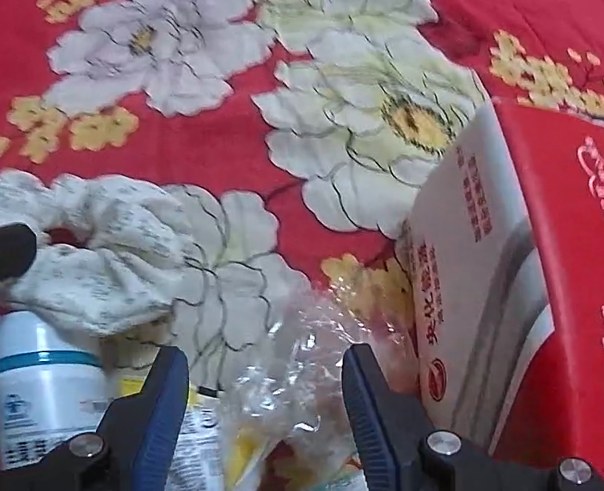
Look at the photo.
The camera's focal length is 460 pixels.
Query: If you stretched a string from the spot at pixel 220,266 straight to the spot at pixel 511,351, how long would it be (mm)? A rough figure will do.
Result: Approx. 124mm.
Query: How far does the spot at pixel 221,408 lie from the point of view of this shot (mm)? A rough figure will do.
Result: Approx. 157mm.
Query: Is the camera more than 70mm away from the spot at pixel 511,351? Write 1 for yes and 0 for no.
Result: 1
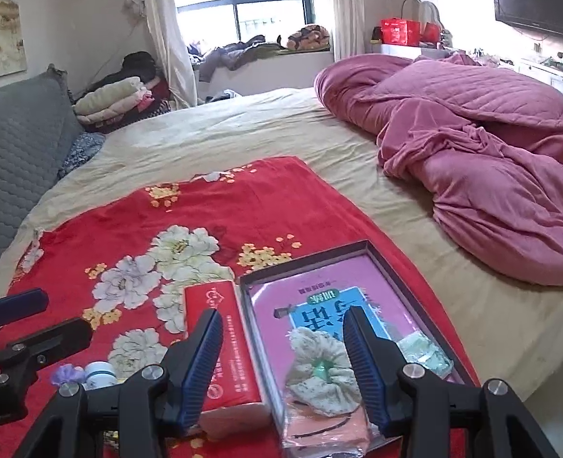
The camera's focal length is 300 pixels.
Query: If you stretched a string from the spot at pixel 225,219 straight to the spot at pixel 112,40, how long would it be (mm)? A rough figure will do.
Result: Approx. 2663mm.
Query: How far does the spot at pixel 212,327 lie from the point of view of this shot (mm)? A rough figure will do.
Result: Approx. 106mm.
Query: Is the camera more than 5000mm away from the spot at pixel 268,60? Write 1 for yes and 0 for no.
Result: 0
